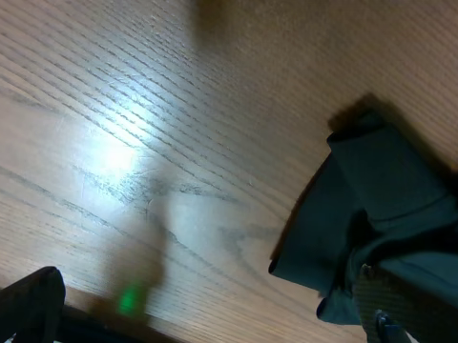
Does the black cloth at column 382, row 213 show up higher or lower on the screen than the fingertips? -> higher
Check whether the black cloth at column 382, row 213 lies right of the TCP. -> yes
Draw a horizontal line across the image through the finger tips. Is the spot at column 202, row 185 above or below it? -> above
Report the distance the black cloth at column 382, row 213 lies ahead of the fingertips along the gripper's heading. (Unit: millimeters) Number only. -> 99
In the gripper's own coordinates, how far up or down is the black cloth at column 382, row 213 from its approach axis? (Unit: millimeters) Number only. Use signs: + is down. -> 41
